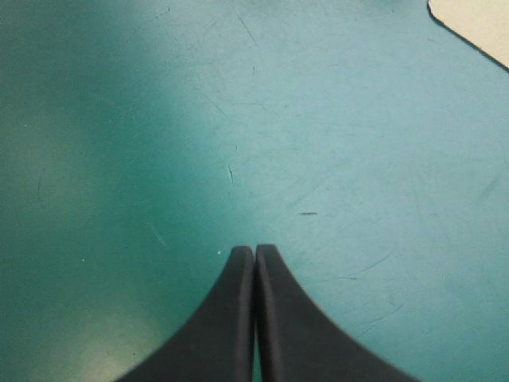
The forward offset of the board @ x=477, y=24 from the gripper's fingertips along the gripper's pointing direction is 16.1 centimeters.
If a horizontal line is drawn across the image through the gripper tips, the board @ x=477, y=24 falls above it.
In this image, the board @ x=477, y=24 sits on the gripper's right.
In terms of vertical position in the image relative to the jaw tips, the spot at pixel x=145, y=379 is further down.
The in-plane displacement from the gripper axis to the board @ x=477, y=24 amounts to 14.0 centimeters right and 7.0 centimeters up.
